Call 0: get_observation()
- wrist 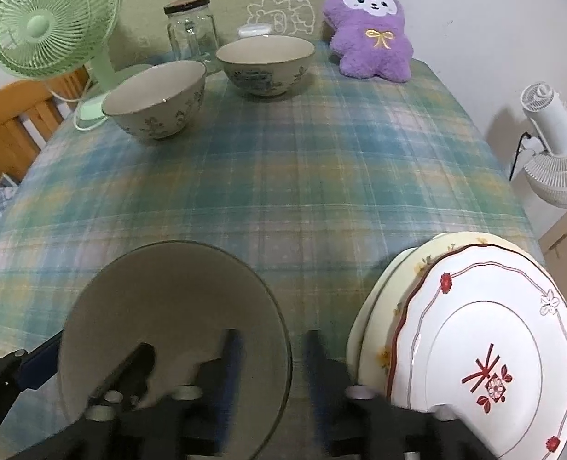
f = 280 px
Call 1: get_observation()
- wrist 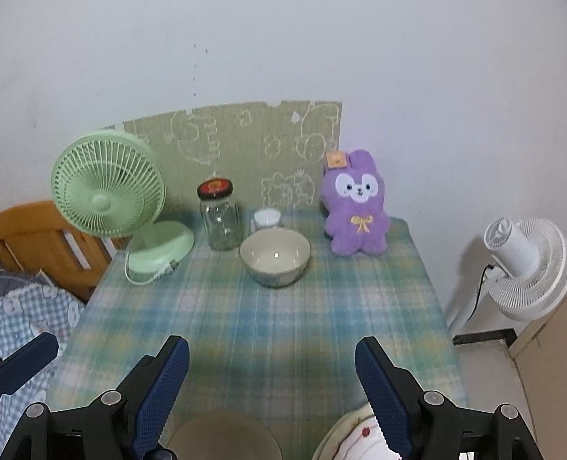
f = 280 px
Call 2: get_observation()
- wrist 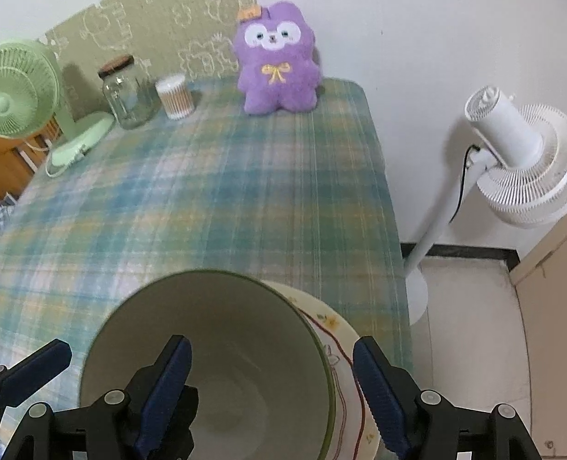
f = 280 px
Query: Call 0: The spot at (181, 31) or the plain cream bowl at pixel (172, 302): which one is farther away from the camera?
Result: spot at (181, 31)
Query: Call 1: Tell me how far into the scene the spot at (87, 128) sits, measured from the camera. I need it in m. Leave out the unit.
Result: 0.56
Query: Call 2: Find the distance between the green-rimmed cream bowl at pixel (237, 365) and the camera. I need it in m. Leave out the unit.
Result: 0.14
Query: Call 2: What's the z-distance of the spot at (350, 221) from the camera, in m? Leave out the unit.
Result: 0.31
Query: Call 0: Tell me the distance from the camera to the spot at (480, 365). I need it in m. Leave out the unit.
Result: 0.14
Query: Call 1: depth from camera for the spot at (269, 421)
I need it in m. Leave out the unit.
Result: 0.32
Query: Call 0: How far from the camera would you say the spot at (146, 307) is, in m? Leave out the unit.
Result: 0.14
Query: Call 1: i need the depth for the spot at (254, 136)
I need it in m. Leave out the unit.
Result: 0.60
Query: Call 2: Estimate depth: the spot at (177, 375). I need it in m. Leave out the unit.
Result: 0.09
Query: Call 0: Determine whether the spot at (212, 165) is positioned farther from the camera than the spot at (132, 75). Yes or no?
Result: no
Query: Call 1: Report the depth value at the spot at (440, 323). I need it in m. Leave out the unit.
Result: 0.43
